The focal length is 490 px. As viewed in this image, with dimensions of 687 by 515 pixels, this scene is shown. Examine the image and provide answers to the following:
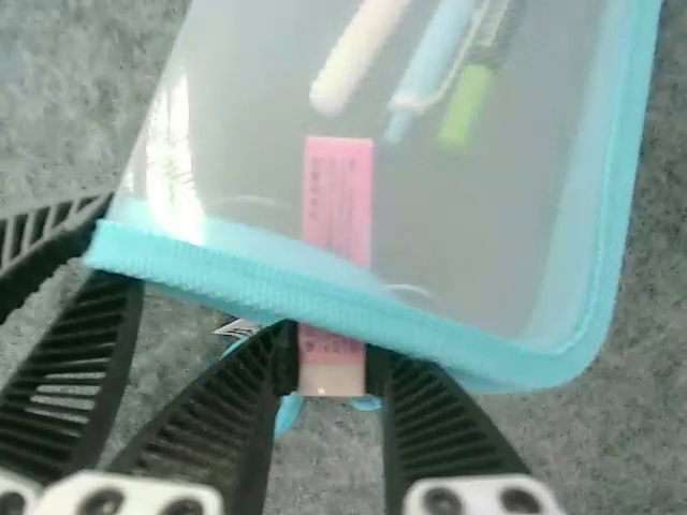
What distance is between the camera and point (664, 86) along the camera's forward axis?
0.658ft

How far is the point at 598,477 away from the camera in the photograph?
236 millimetres

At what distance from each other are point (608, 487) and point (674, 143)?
0.537ft

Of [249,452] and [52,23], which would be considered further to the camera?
[52,23]

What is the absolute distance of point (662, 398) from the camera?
0.227m

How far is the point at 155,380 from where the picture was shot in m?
0.233

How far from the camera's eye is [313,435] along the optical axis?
0.776 feet

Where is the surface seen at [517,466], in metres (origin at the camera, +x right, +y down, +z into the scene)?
(0.030, 0.036, 0.082)

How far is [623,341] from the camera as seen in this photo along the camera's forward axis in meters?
0.223

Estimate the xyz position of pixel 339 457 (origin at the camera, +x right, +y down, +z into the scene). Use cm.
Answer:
(0.1, 10.0, 23.8)

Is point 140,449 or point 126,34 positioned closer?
point 140,449

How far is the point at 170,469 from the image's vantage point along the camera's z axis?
0.078 metres

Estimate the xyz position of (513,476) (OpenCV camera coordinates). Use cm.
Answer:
(2.8, 3.6, 7.9)

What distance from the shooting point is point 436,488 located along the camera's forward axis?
76 mm

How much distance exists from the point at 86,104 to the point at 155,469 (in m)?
0.186

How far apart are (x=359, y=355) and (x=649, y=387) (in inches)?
7.09

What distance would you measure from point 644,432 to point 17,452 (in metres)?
0.252

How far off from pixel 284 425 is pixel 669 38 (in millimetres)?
237

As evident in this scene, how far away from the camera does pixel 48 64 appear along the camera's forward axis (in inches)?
8.34

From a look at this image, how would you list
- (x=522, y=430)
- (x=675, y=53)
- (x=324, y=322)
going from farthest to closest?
(x=522, y=430), (x=675, y=53), (x=324, y=322)

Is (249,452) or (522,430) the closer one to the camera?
(249,452)

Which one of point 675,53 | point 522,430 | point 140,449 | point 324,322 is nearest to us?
point 140,449

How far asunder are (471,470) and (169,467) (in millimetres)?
50
